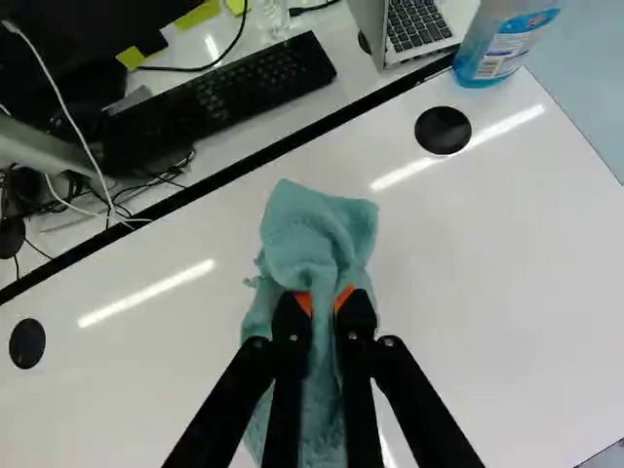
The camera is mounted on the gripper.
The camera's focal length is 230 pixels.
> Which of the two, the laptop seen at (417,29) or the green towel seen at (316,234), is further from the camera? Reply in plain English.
The laptop is more distant.
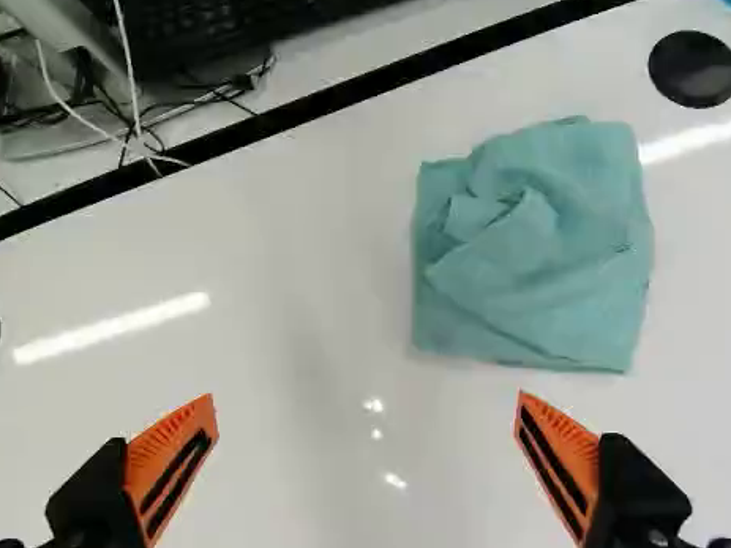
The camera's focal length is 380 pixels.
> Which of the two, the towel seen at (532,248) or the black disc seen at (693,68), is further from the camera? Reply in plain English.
The black disc is more distant.
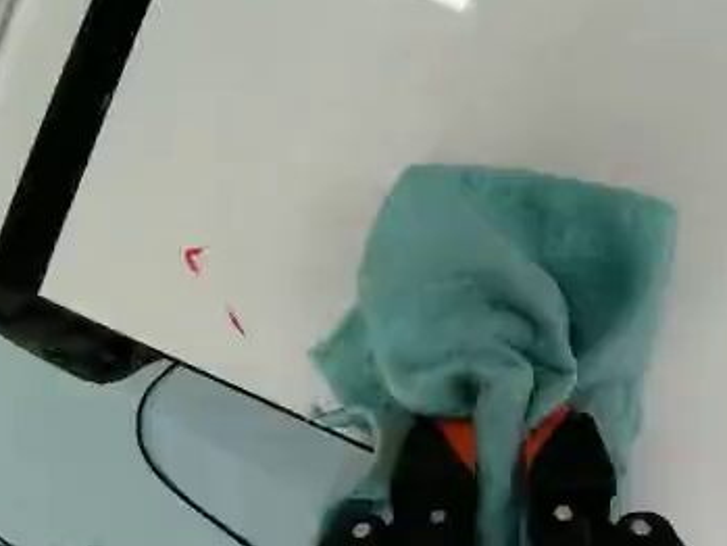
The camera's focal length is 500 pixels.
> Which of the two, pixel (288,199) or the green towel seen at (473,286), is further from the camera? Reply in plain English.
Pixel (288,199) is more distant.
